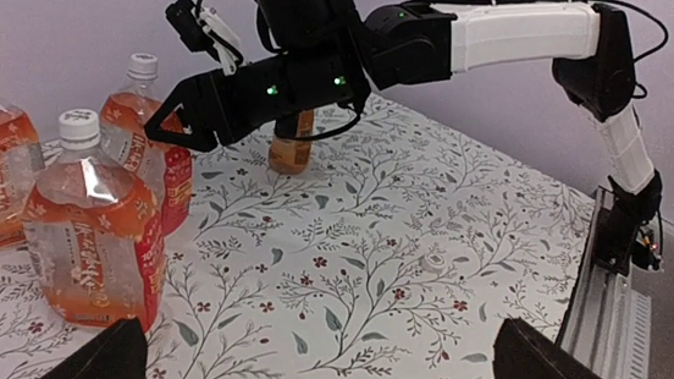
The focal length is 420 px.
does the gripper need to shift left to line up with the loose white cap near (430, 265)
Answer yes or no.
No.
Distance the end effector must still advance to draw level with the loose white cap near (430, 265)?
Looks like 11.6 in.
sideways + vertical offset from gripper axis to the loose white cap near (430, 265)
The gripper should go 5.2 in right and 10.0 in down.
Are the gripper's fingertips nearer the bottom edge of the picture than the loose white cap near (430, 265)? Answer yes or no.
Yes.
